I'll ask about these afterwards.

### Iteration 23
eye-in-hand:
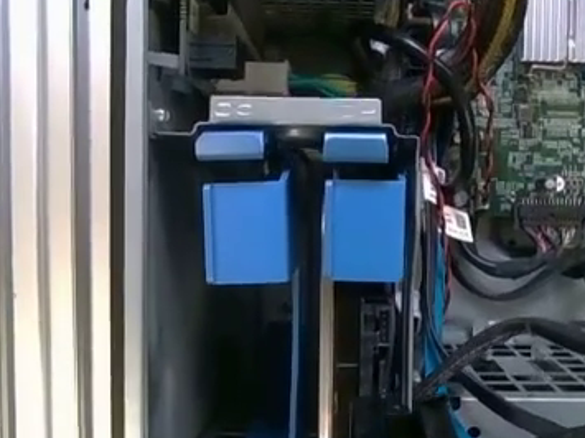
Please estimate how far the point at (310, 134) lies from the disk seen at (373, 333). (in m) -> 0.055 m
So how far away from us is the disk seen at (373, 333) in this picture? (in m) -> 0.173 m
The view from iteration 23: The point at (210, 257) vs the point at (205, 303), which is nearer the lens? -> the point at (210, 257)
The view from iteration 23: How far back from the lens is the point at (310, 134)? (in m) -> 0.172 m

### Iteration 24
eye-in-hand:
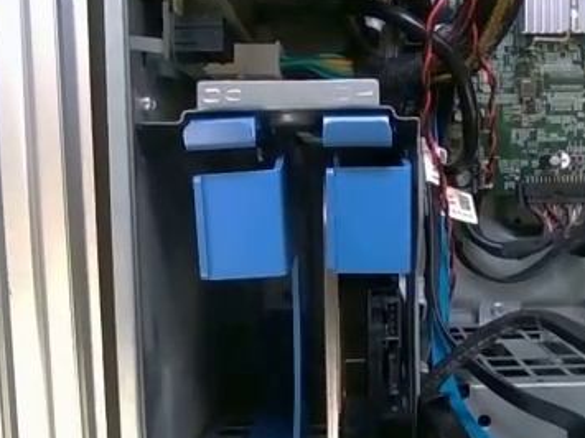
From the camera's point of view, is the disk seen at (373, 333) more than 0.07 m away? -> yes
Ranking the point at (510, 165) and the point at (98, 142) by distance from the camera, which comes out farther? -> the point at (510, 165)
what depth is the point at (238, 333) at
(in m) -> 0.287 m
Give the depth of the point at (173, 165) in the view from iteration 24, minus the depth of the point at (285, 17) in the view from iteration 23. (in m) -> -0.094 m
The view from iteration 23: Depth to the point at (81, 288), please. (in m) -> 0.331 m
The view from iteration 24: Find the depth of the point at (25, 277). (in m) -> 0.325 m
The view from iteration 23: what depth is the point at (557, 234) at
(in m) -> 0.293 m
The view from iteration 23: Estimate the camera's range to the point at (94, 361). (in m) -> 0.330 m
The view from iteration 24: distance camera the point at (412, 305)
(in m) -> 0.162 m
